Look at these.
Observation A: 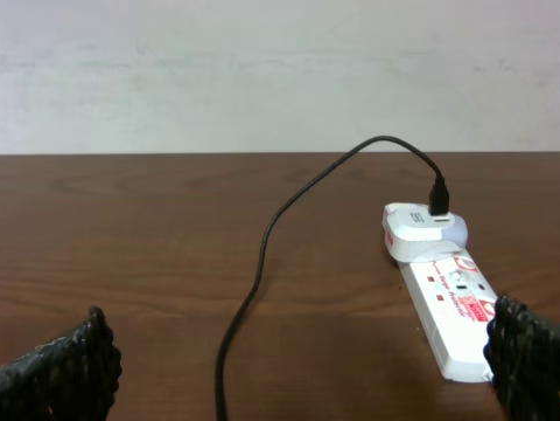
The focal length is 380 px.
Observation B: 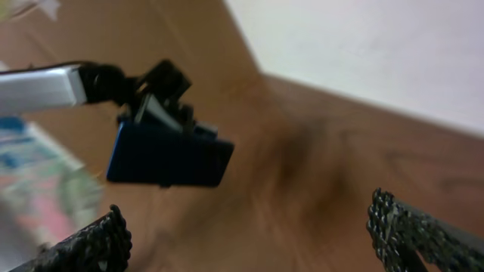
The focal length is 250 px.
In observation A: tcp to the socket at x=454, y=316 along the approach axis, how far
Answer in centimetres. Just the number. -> 15.9
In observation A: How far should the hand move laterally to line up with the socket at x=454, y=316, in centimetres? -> right: 12.4
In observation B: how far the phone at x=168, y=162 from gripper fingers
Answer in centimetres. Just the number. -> 22.8
